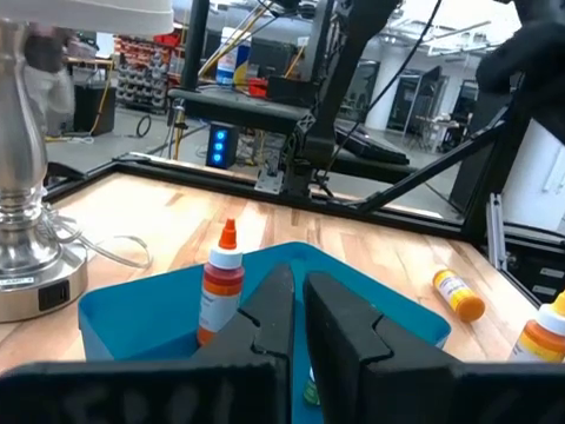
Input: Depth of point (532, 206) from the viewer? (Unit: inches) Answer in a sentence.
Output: Relative to the camera, point (532, 206) sits at a depth of 140.6 in.
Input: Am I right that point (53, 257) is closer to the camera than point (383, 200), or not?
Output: Yes
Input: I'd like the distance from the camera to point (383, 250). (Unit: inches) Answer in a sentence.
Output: From the lens, point (383, 250) is about 29.7 in away.
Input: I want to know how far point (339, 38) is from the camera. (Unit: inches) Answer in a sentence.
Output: Seen from the camera, point (339, 38) lies at a depth of 24.7 in.
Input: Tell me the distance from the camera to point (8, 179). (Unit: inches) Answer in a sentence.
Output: The camera is separated from point (8, 179) by 13.4 in.
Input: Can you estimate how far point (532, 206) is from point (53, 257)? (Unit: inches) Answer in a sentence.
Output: The Euclidean distance from point (53, 257) to point (532, 206) measures 160.2 in.
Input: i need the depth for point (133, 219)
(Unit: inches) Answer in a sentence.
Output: The camera's distance to point (133, 219) comes out to 26.2 in.
